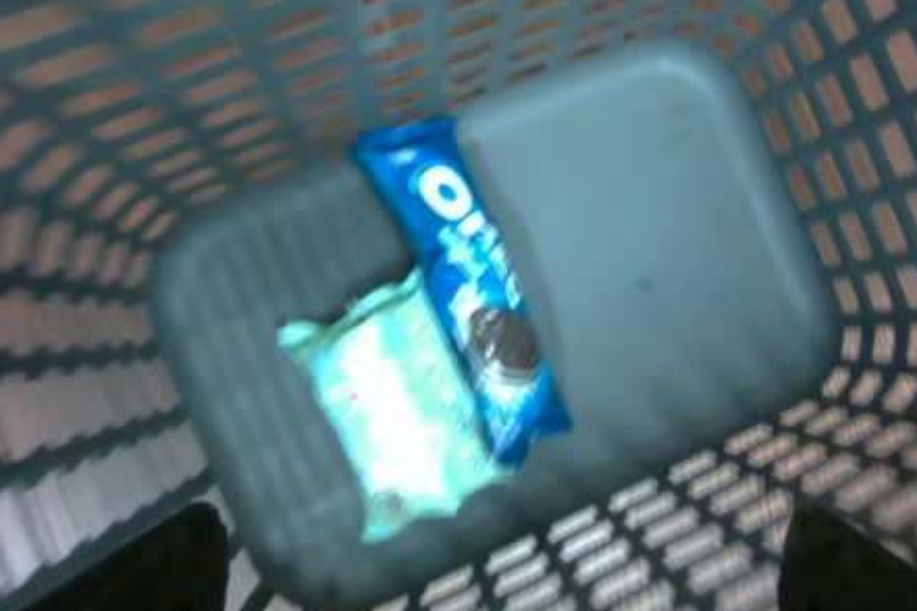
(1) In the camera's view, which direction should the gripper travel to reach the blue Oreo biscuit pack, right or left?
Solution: left
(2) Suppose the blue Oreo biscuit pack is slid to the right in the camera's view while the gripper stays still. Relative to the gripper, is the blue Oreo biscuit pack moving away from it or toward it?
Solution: toward it
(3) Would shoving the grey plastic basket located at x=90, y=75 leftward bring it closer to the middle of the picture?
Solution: no
